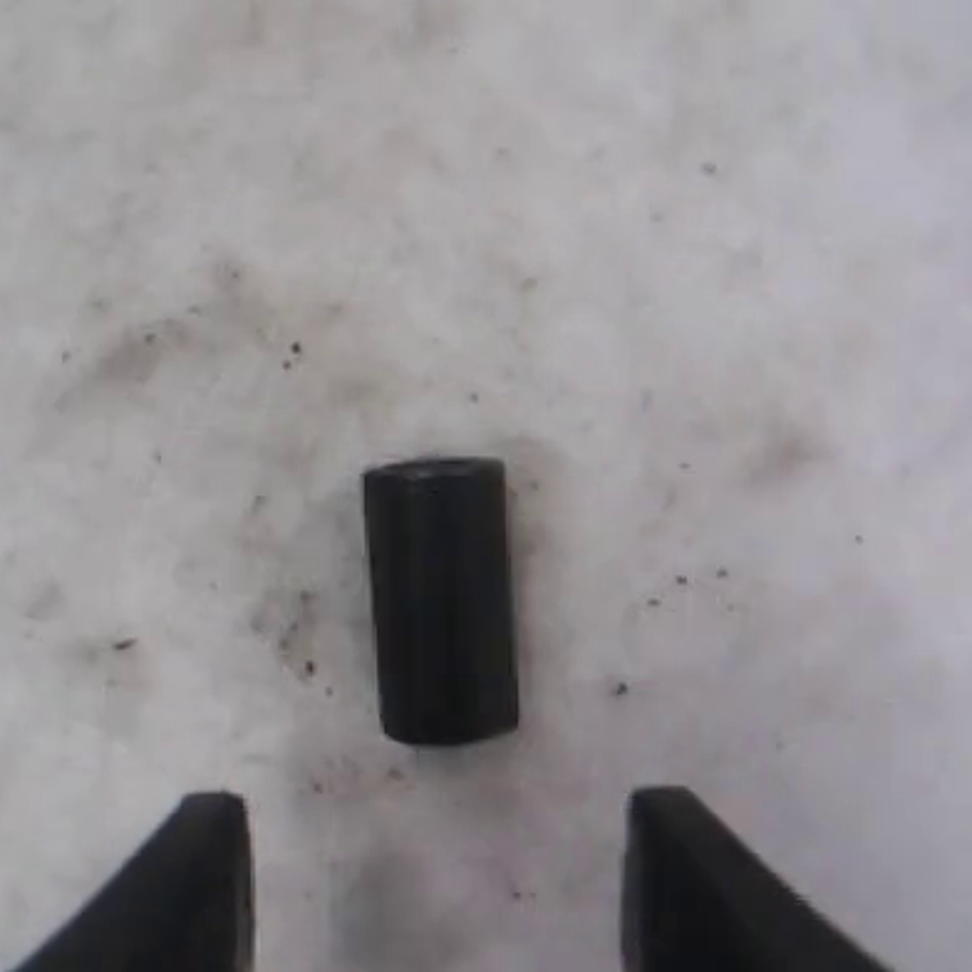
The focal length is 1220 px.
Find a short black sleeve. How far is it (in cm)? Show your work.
Position in the image: (442, 603)
Edges: (372, 606), (513, 596)
Span in the image = √((513 − 372)² + (606 − 596)²) = 141 px
Actual span ≈ 1.8 cm
Depth = focal length × actual span / span in the image = 1220 × 1.8 / 141 = 15.6 cm
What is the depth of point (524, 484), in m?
0.160
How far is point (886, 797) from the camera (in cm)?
17.2
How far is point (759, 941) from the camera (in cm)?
8.8
